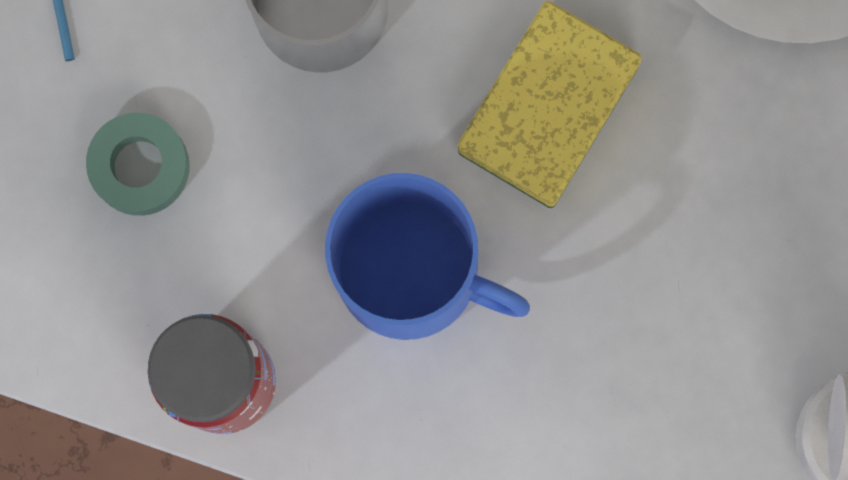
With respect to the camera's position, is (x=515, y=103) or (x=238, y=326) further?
(x=515, y=103)

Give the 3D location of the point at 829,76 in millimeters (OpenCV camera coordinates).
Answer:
(252, -102, 1381)

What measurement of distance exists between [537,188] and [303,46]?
0.166m

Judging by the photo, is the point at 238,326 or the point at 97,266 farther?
the point at 97,266

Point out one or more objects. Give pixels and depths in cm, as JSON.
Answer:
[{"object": "jar", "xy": [211, 374], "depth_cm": 124.2}]

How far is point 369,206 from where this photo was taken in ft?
4.412

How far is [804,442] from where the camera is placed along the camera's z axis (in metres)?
1.321

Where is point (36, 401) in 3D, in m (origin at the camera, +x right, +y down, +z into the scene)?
(-0.238, 0.099, 1.366)

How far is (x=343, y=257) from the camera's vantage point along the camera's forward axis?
136.9 centimetres

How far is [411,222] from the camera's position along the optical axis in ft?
4.497

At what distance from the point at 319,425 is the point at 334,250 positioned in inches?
4.72

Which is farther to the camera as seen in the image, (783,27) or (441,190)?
(783,27)

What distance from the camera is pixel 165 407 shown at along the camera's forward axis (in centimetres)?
124.2

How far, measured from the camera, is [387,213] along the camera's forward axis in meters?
1.372

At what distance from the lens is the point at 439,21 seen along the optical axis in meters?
1.390

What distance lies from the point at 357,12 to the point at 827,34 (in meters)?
0.291

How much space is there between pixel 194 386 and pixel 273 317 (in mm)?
137

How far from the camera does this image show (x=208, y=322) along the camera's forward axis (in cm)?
124.6
